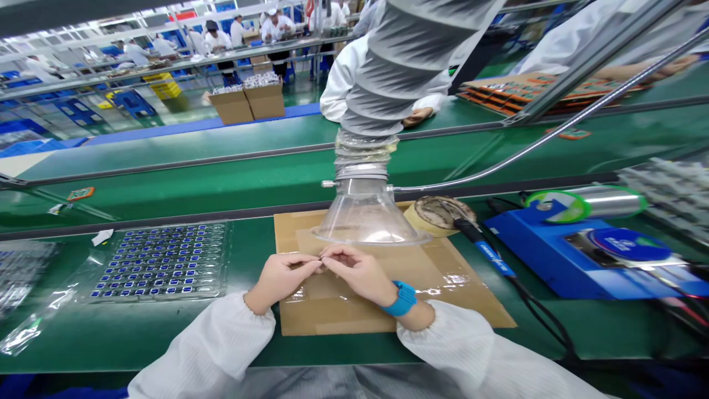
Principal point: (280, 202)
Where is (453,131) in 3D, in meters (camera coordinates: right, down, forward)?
(0.603, -0.329, 0.615)

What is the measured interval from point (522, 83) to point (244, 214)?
49.20 inches

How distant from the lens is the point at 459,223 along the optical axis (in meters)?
0.321

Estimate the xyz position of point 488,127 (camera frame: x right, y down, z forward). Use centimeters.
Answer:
(74.5, -35.5, 63.1)

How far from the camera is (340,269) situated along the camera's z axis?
27.8 cm

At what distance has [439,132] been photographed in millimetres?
608

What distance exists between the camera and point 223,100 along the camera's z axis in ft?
6.873

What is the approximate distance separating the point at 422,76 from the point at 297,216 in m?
0.364

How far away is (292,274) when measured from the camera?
0.293 meters

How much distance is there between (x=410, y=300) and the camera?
25.3cm

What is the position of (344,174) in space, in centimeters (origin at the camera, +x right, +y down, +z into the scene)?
(10.3, -6.0, 28.3)

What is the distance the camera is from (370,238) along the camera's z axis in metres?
0.260

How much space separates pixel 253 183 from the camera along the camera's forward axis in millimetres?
594

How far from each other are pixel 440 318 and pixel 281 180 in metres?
0.499

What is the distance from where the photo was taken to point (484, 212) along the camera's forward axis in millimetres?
399
